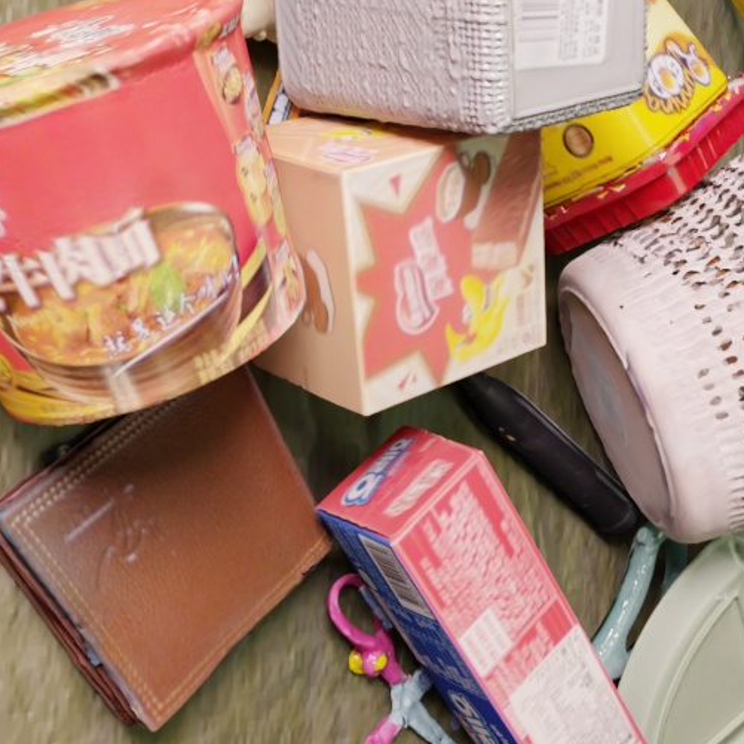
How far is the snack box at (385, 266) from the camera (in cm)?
52.2
